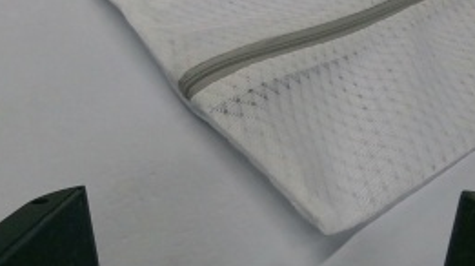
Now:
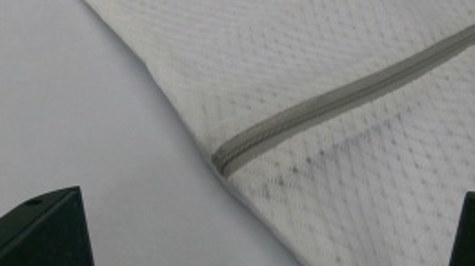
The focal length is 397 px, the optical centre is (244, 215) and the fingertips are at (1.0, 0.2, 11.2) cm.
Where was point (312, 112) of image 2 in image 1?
[268, 47]
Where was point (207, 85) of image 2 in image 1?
[175, 27]
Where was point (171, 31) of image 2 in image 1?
out of view
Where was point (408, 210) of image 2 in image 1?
[350, 130]
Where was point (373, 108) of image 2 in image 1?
[324, 49]
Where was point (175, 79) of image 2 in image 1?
[147, 22]
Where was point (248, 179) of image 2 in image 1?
[209, 98]
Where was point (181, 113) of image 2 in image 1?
[151, 48]
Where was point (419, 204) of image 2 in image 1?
[360, 125]
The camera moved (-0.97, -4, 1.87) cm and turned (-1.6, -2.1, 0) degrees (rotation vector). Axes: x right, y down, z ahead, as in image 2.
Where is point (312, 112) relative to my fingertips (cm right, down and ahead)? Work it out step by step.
In image 1: (268, 47)
Lens distortion: small
Without the rotation = (268, 47) rotated by (1.6, 2.1, 0) degrees = (283, 33)
Shift in y = 33 - 112 = -79 px
Pixels from centre = 33 - 215 = -182 px
Depth = (focal length · move down - pixels from centre · move ahead) / shift = (397 · (-4) - (-182) · 1.87) / (-79) = (-1588 - (-340.34)) / (-79) = -1247.66 / (-79) = 15.8 cm
Right of the camera = (x - centre x) · depth / focal length = (312 - 244) · 15.8 / 397 = 2.7 cm
Down from the camera = (y - centre y) · depth / focal length = (112 - 215) · 15.8 / 397 = -4.1 cm
Offset = (right, down, depth) - fingertips = (2.7, -4.1, 15.8) - (1.0, 0.2, 11.2) = (1.7, -4.3, 4.6) cm
Would closing now pinch that exact spot? no
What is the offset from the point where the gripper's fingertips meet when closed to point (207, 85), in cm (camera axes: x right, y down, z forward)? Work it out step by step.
In image 1: (175, 27)
Lens distortion: small
Without the rotation = (175, 27) rotated by (1.6, 2.1, 0) degrees = (189, 14)
Shift in y = 14 - 85 = -71 px
Pixels from centre = 14 - 215 = -201 px
Depth = (focal length · move down - pixels from centre · move ahead) / shift = (397 · (-4) - (-201) · 1.87) / (-71) = (-1588 - (-375.87)) / (-71) = -1212.13 / (-71) = 17.1 cm
Right of the camera = (x - centre x) · depth / focal length = (207 - 244) · 17.1 / 397 = -1.6 cm
Down from the camera = (y - centre y) · depth / focal length = (85 - 215) · 17.1 / 397 = -5.6 cm
Offset = (right, down, depth) - fingertips = (-1.6, -5.6, 17.1) - (1.0, 0.2, 11.2) = (-2.6, -5.8, 5.9) cm
Would closing now pinch that exact spot? no
